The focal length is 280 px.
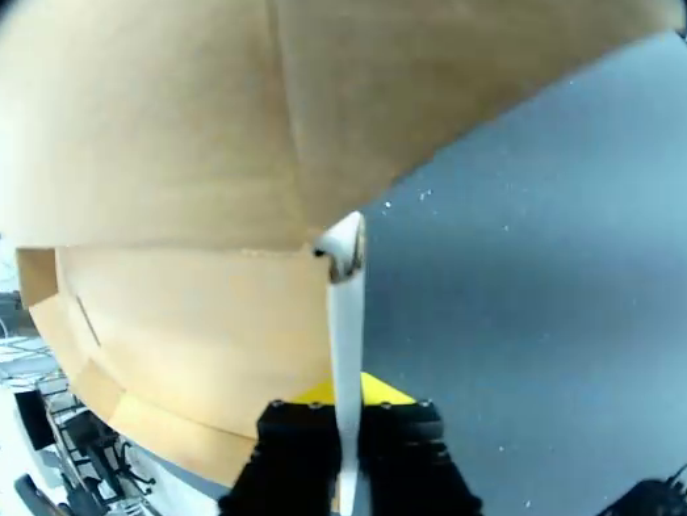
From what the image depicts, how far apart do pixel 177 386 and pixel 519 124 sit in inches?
9.86

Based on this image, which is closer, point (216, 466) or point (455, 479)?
point (455, 479)

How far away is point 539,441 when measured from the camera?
101 millimetres

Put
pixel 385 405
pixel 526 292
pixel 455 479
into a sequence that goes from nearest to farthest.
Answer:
pixel 455 479 < pixel 385 405 < pixel 526 292

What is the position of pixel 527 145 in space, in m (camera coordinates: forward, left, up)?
(0.117, -0.100, 0.063)

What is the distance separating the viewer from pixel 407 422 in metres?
0.065

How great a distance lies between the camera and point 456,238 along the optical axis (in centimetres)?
12.7

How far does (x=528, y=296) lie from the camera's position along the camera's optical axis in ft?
0.372

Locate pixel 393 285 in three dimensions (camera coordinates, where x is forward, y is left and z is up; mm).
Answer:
(135, -25, -14)

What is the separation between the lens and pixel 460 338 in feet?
0.402

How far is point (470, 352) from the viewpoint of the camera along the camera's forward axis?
0.394 ft

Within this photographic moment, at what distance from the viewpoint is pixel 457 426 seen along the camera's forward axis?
0.386ft

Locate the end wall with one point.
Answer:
(348, 327)

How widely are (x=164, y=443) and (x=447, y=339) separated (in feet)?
0.631

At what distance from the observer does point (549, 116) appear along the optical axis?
0.112 metres

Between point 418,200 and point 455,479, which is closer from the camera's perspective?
point 455,479

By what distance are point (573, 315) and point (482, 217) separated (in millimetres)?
73

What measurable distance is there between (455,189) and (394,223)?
0.036 meters
